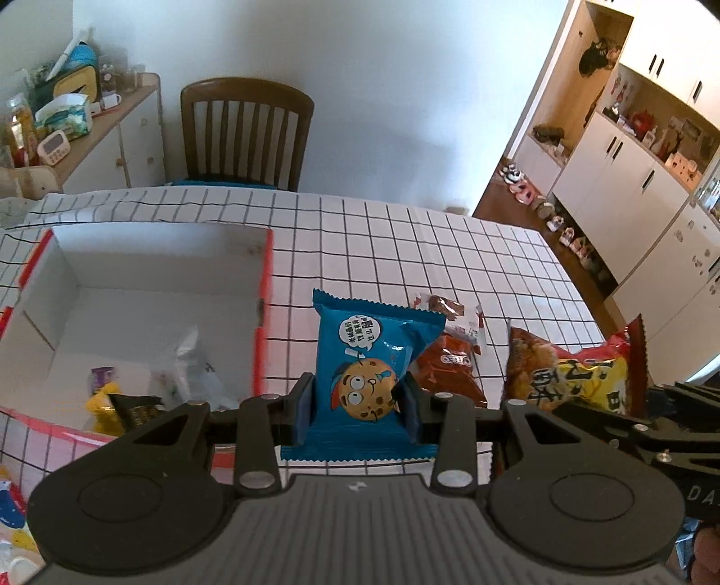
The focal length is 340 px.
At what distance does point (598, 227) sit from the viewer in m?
1.809

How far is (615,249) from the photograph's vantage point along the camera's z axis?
65.99 inches

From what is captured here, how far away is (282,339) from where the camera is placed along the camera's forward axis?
0.362 meters

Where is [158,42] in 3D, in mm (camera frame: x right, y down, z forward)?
(-603, -784, 660)

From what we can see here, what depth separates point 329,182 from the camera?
1199mm

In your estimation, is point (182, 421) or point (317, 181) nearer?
point (182, 421)

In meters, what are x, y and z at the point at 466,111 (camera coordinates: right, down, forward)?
(0.387, -0.663, 1.004)

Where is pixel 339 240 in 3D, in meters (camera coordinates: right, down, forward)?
(-0.024, -0.086, 0.479)

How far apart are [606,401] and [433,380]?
0.655ft

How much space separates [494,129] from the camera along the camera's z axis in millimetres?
1066

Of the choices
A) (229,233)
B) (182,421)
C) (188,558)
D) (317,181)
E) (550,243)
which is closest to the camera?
(188,558)

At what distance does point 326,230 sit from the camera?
0.486 metres

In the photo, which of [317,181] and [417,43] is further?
[317,181]

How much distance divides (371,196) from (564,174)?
1.787m

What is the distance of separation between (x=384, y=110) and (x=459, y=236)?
689mm

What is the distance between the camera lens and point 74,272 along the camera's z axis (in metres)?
0.307

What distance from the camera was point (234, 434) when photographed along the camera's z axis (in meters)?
0.085

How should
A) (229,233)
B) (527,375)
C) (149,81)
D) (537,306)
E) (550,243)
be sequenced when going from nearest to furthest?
(527,375)
(229,233)
(537,306)
(149,81)
(550,243)

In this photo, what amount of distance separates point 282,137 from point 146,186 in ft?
1.489

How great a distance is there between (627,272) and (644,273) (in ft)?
0.489

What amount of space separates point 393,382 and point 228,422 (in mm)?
63

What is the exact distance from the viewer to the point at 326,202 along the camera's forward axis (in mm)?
528

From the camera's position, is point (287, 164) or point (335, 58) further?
point (287, 164)
